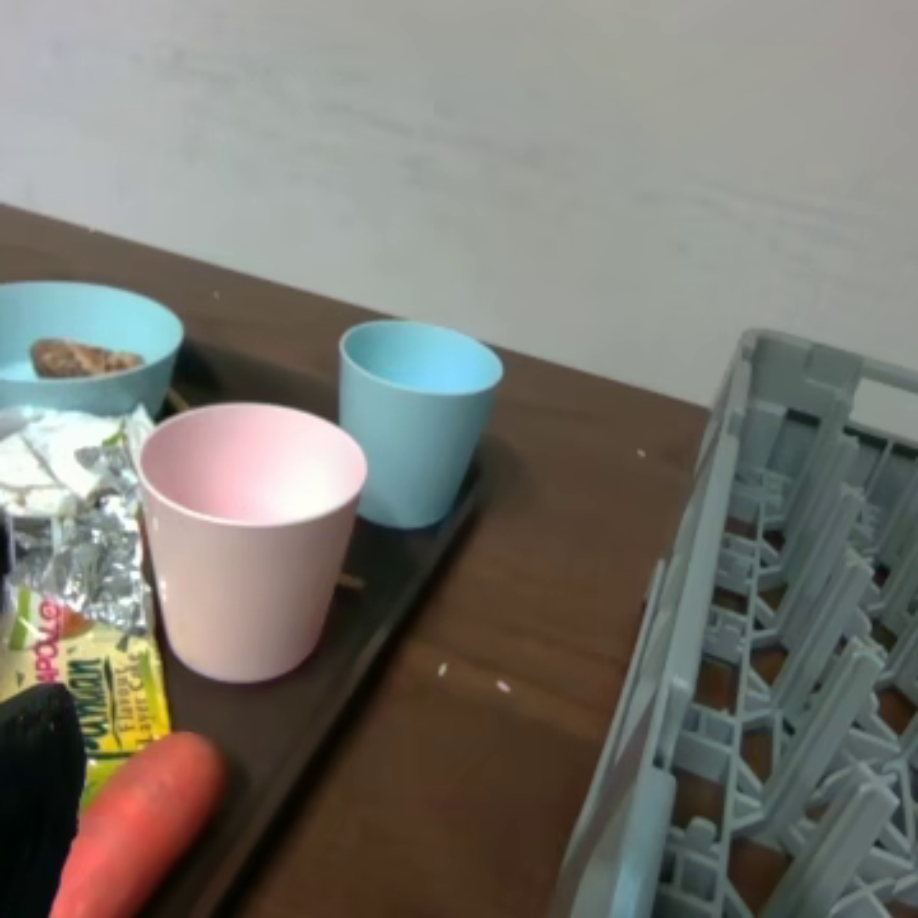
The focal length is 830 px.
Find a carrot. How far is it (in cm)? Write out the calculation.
Pixel: (144, 817)
Endpoints: (94, 801), (175, 863)
Size in pixels = √((175 - 94)² + (863 - 801)²) = 102 px
Physical size ≈ 2.8 cm
Depth = focal length · physical size / size in pixels = 830 · 2.8 / 102 = 22.8 cm
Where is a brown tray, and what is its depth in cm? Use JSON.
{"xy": [269, 722], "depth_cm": 29.5}
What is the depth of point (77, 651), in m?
0.286
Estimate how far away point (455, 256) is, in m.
0.616
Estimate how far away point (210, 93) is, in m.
0.605
